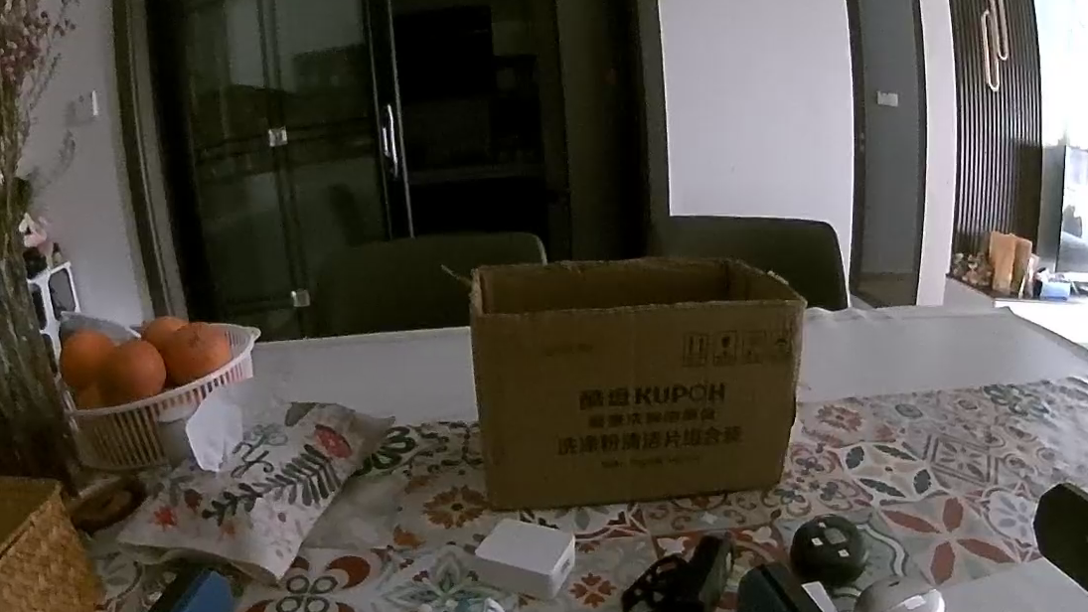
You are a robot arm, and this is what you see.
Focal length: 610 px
After swapping the white cube charger seen at (521, 554) with the tissue pouch seen at (244, 515), is the tissue pouch seen at (244, 515) on the left or right side of the white cube charger seen at (521, 554), as seen by the camera?
Answer: right
After swapping the tissue pouch seen at (244, 515) with the white cube charger seen at (521, 554), is the white cube charger seen at (521, 554) on the left or right side of the tissue pouch seen at (244, 515), as seen by the camera?
Answer: left
A case fits the white cube charger seen at (521, 554) snugly. Would there be room to spare if the brown cardboard box seen at (620, 380) were put in it instead?
Answer: no
Is the statement that the white cube charger seen at (521, 554) outsizes the brown cardboard box seen at (620, 380) in real life untrue?
Answer: yes
